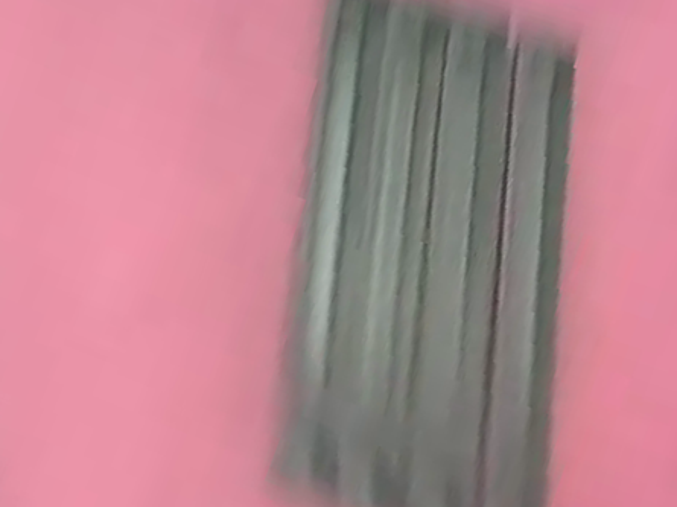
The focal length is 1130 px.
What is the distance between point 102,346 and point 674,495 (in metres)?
0.155

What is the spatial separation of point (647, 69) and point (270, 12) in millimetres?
105

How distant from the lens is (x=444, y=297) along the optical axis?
308 mm

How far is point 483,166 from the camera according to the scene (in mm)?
316

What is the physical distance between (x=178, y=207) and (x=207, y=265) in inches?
0.74

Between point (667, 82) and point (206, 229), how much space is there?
13.2 centimetres

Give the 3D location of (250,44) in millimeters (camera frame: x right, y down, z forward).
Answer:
(-26, -61, 325)

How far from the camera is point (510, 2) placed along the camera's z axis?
321 millimetres

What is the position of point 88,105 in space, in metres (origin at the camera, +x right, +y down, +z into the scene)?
(-0.071, -0.042, 0.317)

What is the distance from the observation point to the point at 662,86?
0.315m

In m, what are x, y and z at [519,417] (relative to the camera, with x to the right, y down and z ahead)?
(0.047, 0.043, 0.303)

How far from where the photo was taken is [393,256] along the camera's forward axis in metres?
0.310

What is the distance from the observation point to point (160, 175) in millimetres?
321

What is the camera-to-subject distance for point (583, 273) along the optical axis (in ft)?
1.026

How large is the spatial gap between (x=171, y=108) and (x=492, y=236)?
0.098 m

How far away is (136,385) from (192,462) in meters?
0.026

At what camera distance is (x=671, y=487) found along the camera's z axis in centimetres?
30.1

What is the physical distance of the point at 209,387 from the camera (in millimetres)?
311
